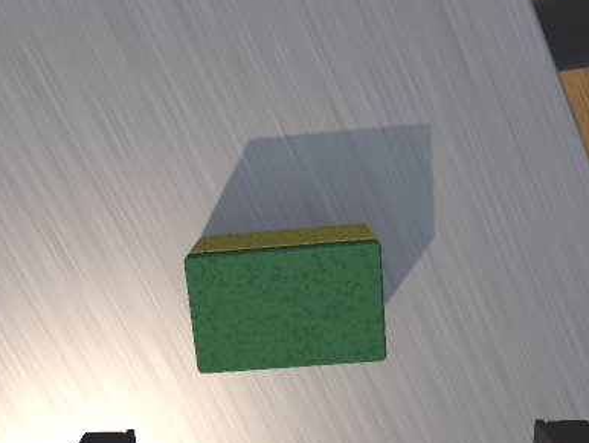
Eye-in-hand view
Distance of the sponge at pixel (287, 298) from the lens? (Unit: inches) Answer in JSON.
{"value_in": 9.2}
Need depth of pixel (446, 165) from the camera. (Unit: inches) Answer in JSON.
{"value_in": 10.4}
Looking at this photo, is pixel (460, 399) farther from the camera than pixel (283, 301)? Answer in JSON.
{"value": true}
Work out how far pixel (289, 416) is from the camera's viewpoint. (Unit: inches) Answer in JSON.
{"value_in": 11.4}
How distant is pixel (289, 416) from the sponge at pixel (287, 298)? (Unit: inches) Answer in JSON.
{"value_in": 3.6}
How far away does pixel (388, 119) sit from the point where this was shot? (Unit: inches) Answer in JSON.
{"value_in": 10.2}
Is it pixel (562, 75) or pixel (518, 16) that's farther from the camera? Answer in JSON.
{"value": "pixel (562, 75)"}
